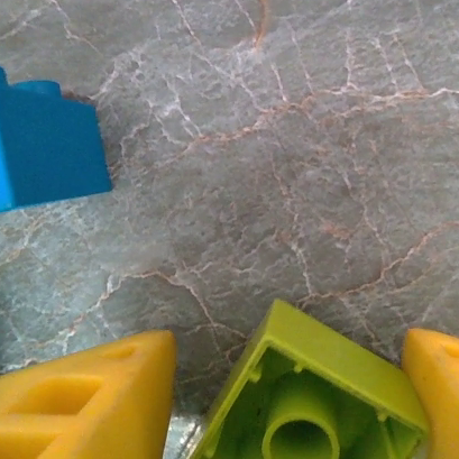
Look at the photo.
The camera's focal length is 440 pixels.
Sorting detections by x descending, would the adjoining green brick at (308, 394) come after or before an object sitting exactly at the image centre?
Before
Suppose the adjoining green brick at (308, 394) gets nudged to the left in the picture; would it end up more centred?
Yes
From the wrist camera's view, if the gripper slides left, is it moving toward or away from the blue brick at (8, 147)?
Toward
